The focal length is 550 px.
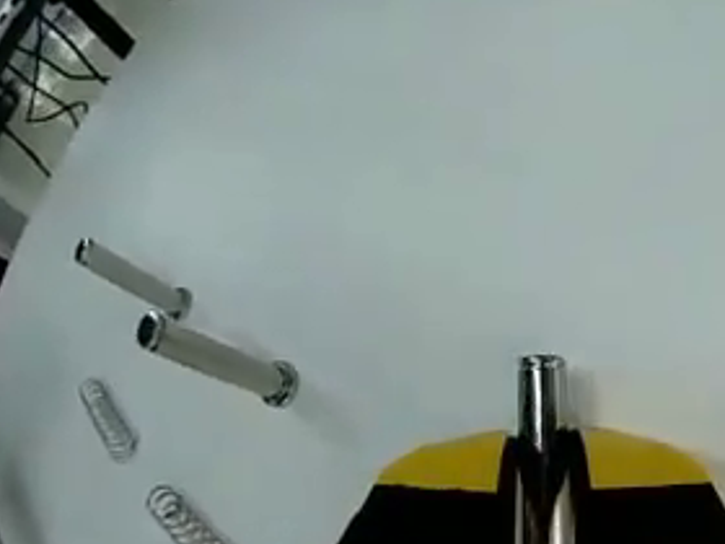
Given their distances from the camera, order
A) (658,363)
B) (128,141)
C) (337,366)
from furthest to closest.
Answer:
(128,141)
(337,366)
(658,363)

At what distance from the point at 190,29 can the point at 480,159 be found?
37.0cm

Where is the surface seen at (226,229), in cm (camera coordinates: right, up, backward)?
(-6.6, 1.8, -25.7)

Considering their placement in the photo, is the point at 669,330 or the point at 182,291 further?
the point at 182,291

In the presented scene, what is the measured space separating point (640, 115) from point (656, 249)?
4.8 centimetres

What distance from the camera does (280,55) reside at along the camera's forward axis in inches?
11.99

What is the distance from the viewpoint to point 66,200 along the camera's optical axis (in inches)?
17.68

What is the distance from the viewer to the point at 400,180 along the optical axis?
7.87 inches

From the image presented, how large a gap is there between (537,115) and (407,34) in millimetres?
96

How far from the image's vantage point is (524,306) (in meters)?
0.149

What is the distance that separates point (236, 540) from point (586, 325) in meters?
0.144

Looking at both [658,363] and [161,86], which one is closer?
[658,363]

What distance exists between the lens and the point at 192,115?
34.2cm

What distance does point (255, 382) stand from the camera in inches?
7.11

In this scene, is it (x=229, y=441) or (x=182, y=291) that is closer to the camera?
(x=229, y=441)

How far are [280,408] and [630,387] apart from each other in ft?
0.389

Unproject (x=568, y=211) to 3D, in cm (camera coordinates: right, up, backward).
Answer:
(6.0, 1.8, -15.2)

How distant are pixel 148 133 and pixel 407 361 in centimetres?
30.3

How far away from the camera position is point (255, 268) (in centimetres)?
23.1

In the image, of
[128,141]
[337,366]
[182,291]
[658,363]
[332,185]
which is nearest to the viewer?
[658,363]

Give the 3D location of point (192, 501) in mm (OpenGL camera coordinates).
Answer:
(-73, -92, -201)

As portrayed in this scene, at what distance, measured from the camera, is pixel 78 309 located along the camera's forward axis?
335 millimetres

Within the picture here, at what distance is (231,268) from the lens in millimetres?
241
